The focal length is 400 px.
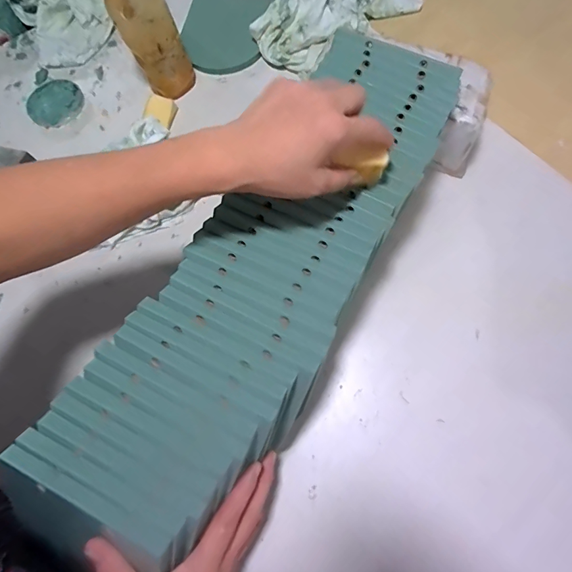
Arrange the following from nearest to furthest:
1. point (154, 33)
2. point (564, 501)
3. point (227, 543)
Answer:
point (227, 543) → point (564, 501) → point (154, 33)

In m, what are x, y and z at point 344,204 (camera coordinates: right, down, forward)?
(0.054, -0.076, 0.364)

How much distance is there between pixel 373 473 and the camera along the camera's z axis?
0.428m

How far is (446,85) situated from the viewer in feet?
1.311

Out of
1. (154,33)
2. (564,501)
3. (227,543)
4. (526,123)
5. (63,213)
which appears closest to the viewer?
(63,213)

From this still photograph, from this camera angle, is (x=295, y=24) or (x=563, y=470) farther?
(x=295, y=24)

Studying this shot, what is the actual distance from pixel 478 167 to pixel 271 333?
0.380 m

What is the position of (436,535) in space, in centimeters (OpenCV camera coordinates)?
(14.6, 23.7, 40.6)

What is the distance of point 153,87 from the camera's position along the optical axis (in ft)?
2.055

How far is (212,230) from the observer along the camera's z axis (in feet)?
1.202

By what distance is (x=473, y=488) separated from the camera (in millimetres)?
415

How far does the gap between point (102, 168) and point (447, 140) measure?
1.270ft

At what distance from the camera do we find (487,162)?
0.517 metres

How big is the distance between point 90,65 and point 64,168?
0.495 m

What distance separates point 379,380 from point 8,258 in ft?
1.181

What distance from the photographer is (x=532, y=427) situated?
423 millimetres

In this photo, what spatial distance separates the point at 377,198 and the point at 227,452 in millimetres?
246

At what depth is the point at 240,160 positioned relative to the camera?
27.8 cm

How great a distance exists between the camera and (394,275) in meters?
0.481

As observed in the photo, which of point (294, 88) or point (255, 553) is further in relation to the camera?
point (255, 553)

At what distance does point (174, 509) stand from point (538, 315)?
41.5 centimetres

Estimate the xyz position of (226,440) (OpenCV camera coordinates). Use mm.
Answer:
(-44, 114, 319)

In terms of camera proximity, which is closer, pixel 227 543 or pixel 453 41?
pixel 227 543
